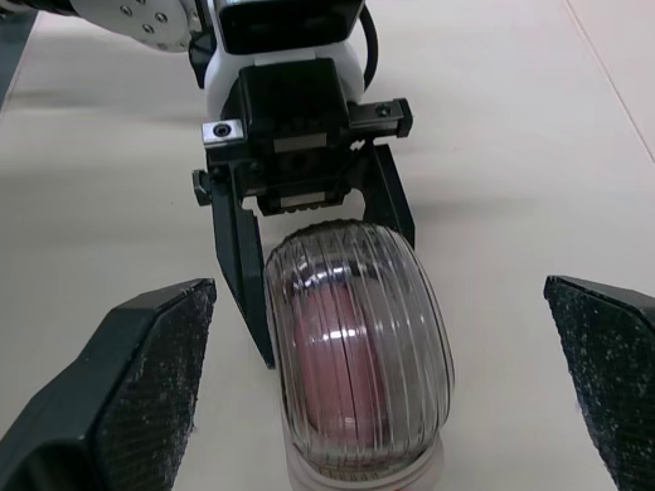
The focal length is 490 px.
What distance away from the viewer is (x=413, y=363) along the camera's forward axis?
0.426 feet

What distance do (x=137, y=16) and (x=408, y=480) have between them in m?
0.24

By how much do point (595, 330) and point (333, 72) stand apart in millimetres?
127

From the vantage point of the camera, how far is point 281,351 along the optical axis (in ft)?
0.45

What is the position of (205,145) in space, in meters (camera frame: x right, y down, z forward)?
(-0.043, -0.035, 0.174)

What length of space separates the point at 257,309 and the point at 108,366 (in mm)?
96

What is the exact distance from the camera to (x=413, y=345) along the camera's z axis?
13.1cm

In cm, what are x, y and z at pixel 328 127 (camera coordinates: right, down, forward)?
(0.0, -4.0, 17.1)

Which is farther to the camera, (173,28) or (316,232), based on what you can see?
(173,28)

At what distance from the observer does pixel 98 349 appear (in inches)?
2.63

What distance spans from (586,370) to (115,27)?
0.857ft

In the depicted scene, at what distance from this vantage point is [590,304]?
0.09 metres

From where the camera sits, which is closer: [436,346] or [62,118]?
[436,346]

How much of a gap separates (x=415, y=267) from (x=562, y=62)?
272 mm

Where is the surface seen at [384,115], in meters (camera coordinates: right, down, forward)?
(0.022, -0.049, 0.185)

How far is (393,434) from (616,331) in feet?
0.23

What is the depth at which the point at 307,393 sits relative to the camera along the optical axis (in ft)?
0.42

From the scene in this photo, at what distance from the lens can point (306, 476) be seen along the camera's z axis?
0.14 m

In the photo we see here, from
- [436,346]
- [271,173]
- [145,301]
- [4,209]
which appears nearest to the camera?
[145,301]

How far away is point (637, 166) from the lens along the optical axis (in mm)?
288

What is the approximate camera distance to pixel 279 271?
144mm

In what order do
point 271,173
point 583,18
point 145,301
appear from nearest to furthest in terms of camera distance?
1. point 145,301
2. point 271,173
3. point 583,18

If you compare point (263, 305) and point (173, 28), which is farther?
point (173, 28)
